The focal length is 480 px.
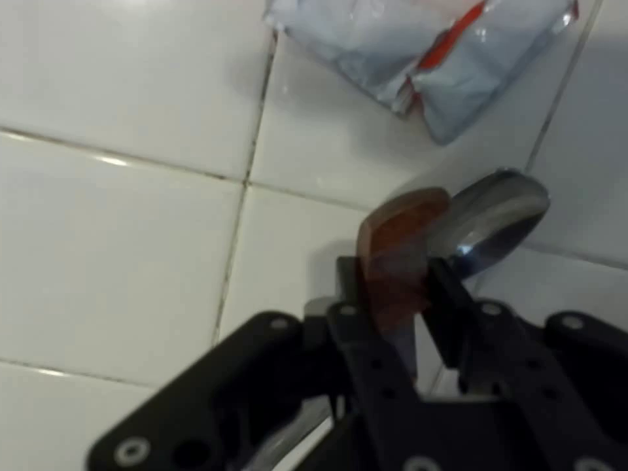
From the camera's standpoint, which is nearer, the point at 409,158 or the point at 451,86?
the point at 451,86

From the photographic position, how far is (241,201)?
19.9 centimetres

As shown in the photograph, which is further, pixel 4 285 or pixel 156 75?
pixel 4 285

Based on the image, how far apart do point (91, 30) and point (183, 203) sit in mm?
71

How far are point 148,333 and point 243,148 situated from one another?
99 mm

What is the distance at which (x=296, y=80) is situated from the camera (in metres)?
0.182

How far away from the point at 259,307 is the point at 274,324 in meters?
0.102

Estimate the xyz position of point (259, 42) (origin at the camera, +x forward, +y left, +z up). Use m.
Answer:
(0.176, 0.020, 0.071)

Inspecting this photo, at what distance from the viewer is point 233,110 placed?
18.5 cm

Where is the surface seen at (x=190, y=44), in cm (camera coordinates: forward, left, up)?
(17.6, 4.5, 7.0)

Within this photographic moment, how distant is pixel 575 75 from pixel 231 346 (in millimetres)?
166

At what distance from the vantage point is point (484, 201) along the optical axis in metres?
0.181

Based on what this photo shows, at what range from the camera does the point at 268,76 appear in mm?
181

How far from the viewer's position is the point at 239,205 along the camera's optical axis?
200mm

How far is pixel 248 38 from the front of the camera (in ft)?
0.576

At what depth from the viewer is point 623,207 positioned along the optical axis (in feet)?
0.684

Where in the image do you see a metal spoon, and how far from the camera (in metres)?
(496,215), 0.182 metres

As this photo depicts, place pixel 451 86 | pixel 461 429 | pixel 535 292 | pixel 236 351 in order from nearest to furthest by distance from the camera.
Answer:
pixel 461 429 → pixel 236 351 → pixel 451 86 → pixel 535 292

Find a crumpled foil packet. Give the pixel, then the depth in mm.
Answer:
(443, 58), 172 mm
